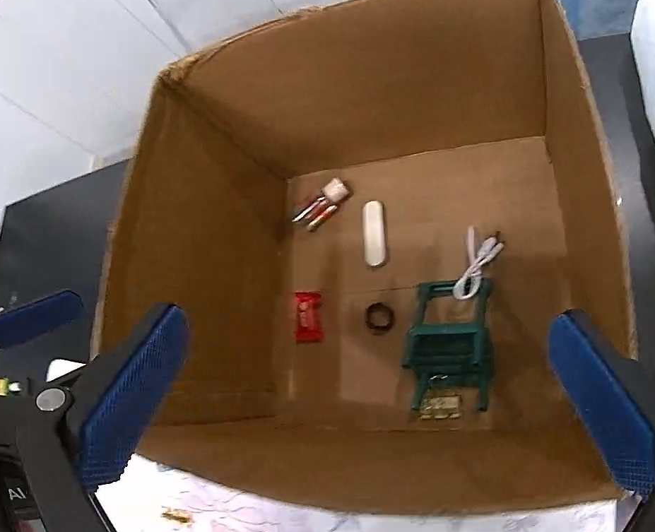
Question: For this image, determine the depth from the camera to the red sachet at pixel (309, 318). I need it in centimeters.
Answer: I'd say 36.8 centimeters.

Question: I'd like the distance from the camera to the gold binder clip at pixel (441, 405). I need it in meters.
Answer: The depth is 0.314 meters.

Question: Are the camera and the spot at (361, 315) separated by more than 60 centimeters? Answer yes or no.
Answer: no

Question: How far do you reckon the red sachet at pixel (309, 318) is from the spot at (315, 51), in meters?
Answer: About 0.216 meters.

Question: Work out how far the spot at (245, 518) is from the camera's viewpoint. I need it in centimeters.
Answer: Looks like 39.9 centimeters.

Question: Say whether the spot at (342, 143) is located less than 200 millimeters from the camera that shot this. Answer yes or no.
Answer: no

